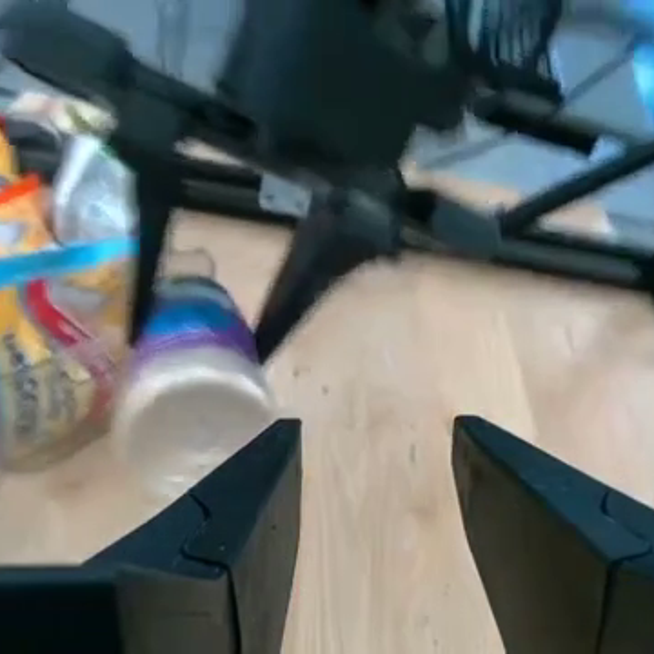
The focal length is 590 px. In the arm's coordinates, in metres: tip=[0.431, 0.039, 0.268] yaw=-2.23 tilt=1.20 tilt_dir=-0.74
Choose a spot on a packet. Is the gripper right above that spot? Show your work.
Packet: pixel (49, 364)
Going straight down, the gripper lands: below the picture
Offset right in the picture ≈ -0.127 m
Offset up in the picture ≈ 0.159 m
Picture right, in the arm's axes = (cos(yaw), sin(yaw)) = (cos(-2.23), sin(-2.23)) = (-0.612, -0.790)
Picture up, in the arm's axes = (-sin(yaw), cos(yaw)) = (0.790, -0.612)
Move = offset right · picture right + offset up · picture up = -0.127 · (-0.612, -0.790) + 0.159 · (0.790, -0.612) = (0.203, 0.003) m
New position = tip + move = (0.431, 0.039) + (0.203, 0.003) = (0.634, 0.042) m
Length of the move = √(0.203² + 0.003²) = 0.203 m
Lined up (within 0.02 m)? 0.203 ≥ 0.02, so no
